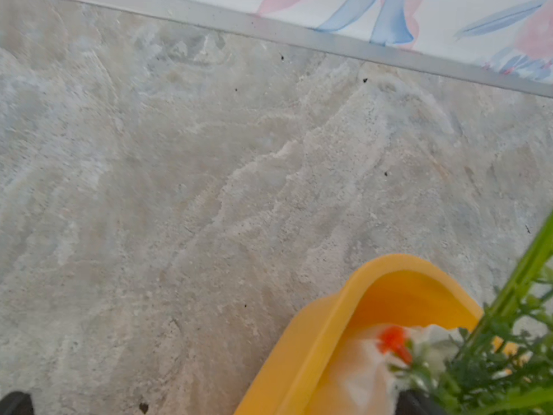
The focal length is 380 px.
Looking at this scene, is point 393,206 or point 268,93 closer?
point 268,93

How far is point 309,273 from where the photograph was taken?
0.246 meters

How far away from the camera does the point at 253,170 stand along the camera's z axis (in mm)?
246

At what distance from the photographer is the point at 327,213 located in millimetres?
270

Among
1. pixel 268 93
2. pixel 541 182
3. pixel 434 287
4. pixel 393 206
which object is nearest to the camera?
pixel 434 287

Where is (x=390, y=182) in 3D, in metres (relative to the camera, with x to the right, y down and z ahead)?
(0.086, -0.019, 0.315)

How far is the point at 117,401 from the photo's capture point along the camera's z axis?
0.541ft

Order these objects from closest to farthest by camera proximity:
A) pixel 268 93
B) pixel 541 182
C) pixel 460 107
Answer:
pixel 268 93 → pixel 460 107 → pixel 541 182

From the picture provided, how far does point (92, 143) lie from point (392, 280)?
16.8 cm

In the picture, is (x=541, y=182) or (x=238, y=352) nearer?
(x=238, y=352)

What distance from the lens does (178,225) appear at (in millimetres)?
206

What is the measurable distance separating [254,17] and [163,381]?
256 millimetres

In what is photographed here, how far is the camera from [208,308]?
20.2 centimetres

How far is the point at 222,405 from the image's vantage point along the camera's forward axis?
191 mm

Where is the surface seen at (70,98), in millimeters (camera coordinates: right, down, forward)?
(-116, -57, 192)

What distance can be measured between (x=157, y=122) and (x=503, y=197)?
336 millimetres

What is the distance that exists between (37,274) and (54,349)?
0.033m

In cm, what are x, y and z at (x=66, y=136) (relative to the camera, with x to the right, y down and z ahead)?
(-11.4, -3.6, 18.6)

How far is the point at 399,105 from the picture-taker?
1.169ft

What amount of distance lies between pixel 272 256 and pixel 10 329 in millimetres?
142

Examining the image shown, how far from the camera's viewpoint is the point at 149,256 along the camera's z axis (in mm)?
192

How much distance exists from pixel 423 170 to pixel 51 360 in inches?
12.01
